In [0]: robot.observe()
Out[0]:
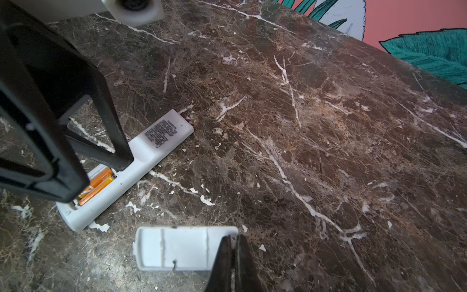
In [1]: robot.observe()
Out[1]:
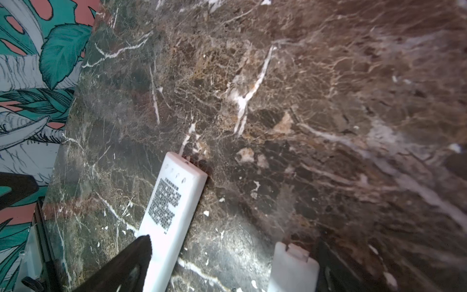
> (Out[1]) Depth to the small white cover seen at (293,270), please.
3.9 inches
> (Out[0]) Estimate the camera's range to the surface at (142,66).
12.6 inches
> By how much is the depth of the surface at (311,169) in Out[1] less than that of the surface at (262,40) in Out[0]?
10.0 inches
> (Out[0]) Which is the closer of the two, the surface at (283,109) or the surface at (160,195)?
the surface at (160,195)
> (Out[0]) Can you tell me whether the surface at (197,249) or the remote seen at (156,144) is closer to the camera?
the surface at (197,249)
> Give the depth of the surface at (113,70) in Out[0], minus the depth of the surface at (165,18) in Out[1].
3.8 inches
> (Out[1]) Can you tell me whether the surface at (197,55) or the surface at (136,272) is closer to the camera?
the surface at (136,272)
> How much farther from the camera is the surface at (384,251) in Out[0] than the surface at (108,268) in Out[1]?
4.9 inches
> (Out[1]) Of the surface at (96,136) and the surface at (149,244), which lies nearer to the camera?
the surface at (149,244)
